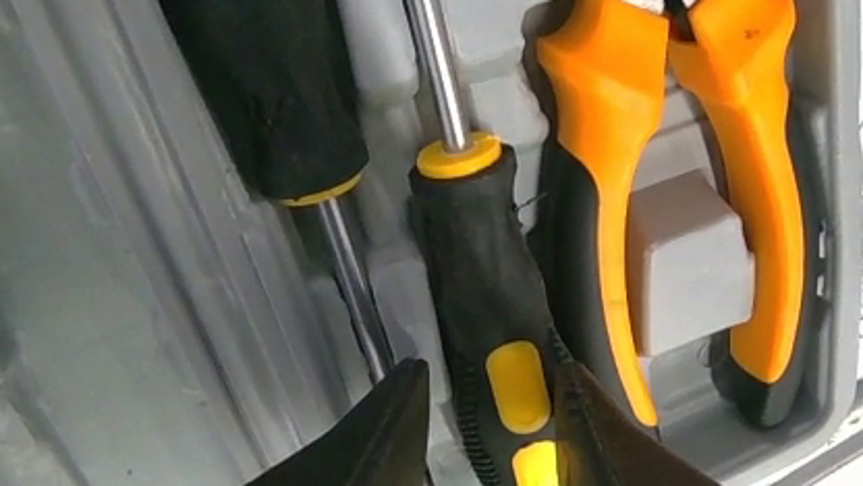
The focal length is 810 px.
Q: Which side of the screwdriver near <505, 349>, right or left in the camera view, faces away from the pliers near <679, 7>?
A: left
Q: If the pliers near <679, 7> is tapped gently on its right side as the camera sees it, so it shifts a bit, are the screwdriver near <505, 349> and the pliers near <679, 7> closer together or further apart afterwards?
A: closer together
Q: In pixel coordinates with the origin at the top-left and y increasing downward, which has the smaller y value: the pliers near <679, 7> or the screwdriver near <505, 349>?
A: the pliers
